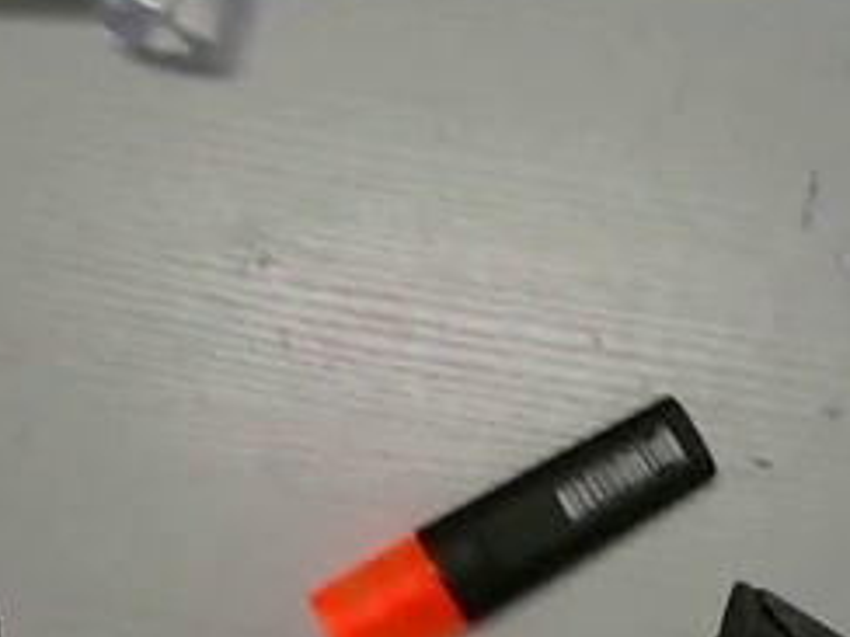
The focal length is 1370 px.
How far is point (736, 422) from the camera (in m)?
0.345
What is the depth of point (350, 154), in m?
0.364
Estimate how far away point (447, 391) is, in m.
0.355
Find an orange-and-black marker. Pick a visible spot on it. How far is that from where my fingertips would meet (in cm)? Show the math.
Where the fingertips would meet: pixel (354, 621), depth ≈ 14.9 cm
Orange-and-black marker: pixel (416, 596), depth ≈ 33.5 cm
Forward = object depth - fingertip depth = 33.5 - 14.9 = 18.6 cm
Right of the fingertips ≈ 0.7 cm
Down from the fingertips ≈ 1.5 cm
Straight-line distance = √(forward² + right² + down²) = √(18.6² + 0.7² + 1.5²) = 18.7 cm
